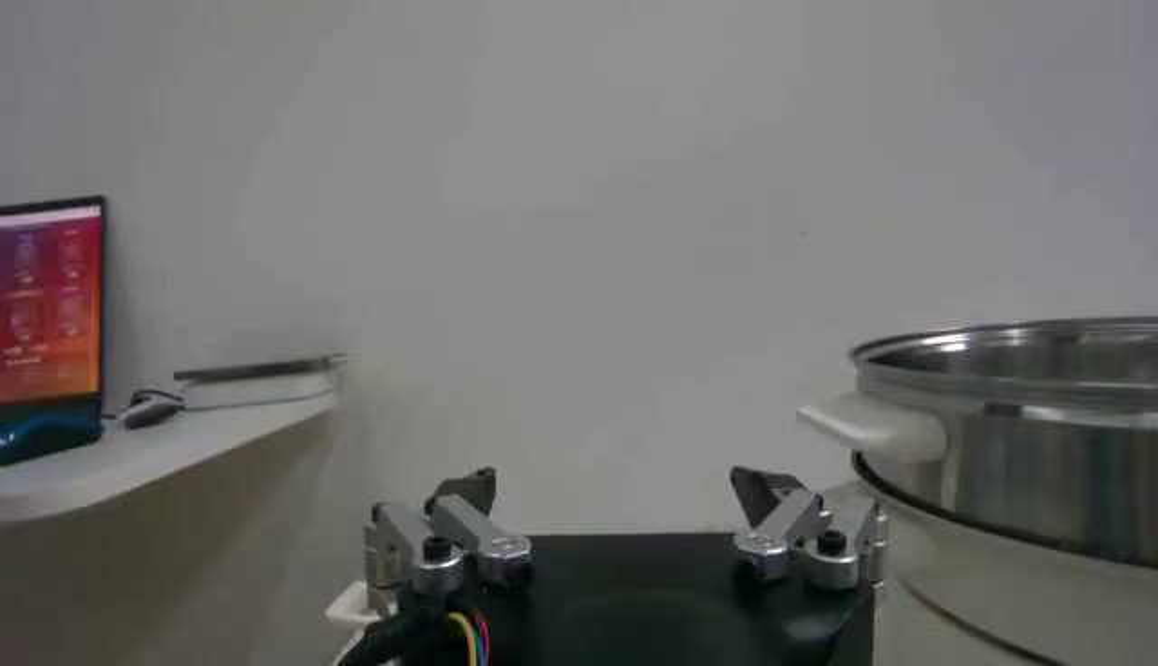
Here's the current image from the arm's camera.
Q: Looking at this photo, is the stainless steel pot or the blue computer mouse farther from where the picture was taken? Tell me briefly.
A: I'd go with the blue computer mouse.
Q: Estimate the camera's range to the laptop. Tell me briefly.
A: That's 25.2 inches.
